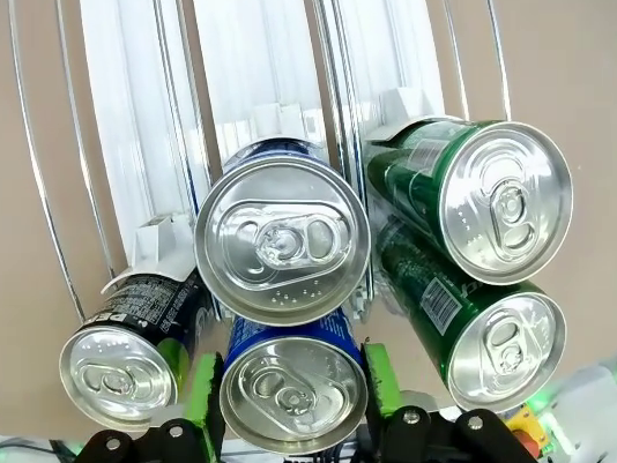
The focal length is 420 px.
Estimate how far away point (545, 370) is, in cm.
13.1
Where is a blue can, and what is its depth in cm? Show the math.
Position in the image: (292, 390)
Edge pixels: (220, 390), (364, 377)
Span in pixels = √((364 − 220)² + (390 − 377)²) = 145 px
Physical span ≈ 4.8 cm
Distance = focal length × physical span / span in pixels = 420 × 4.8 / 145 = 13.9 cm
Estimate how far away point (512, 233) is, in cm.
11.4
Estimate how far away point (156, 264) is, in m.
0.211
